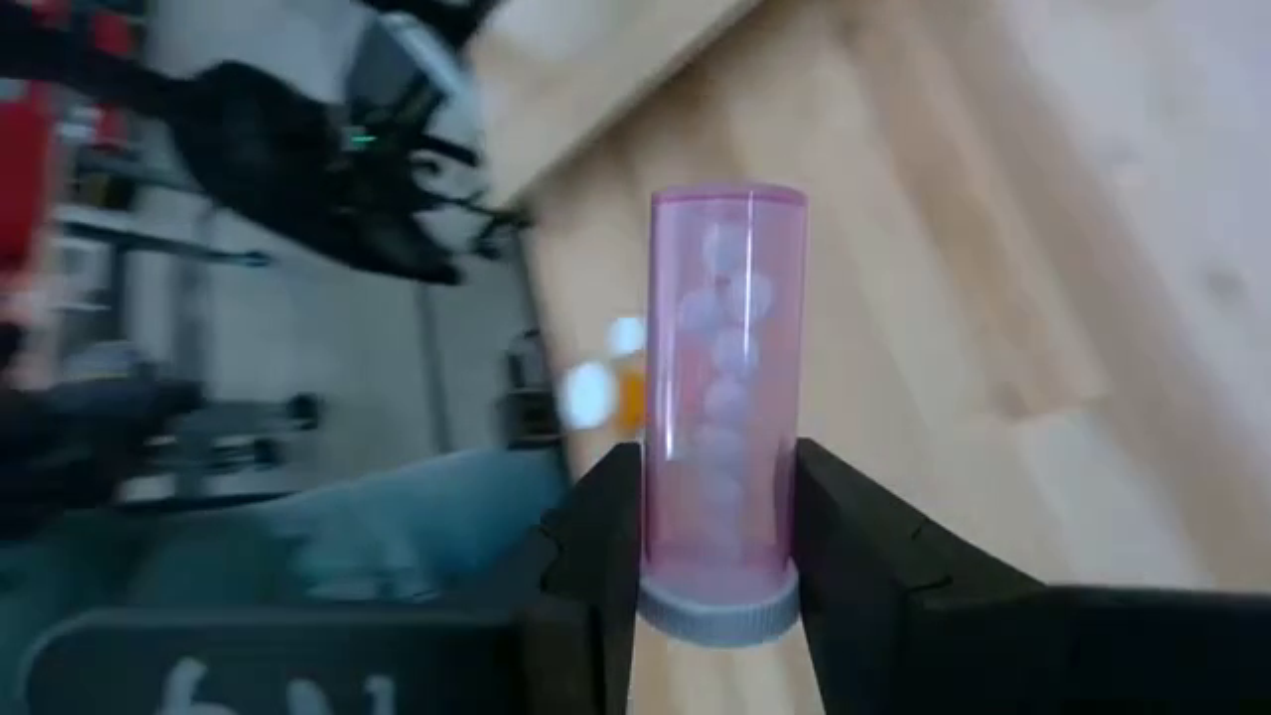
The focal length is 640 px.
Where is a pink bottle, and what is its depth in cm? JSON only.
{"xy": [729, 229], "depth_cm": 9.2}
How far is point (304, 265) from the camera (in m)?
3.252
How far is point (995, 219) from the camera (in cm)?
33.9
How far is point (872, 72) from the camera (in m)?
0.395
